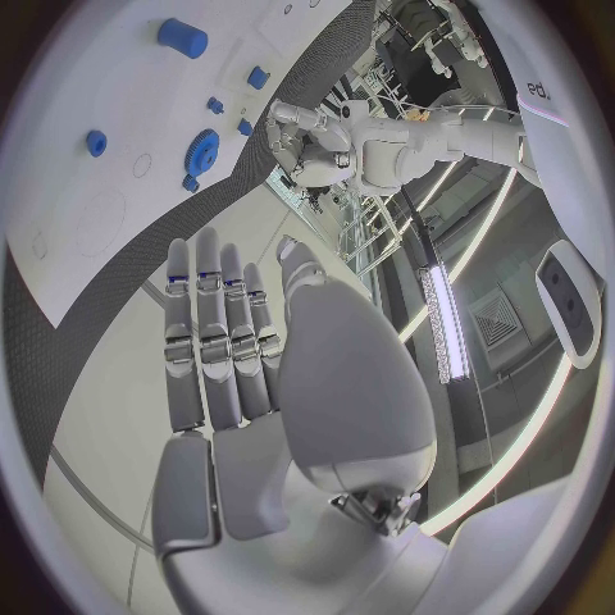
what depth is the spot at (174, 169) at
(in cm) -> 16.9 centimeters.
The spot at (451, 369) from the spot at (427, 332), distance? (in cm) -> 213.5 centimeters.
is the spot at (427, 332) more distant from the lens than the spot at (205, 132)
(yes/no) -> Yes.
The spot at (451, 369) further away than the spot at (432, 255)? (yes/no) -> No.
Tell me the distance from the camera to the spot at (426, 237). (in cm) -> 63.4 centimeters.
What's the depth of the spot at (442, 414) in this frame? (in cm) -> 177.4 centimeters.
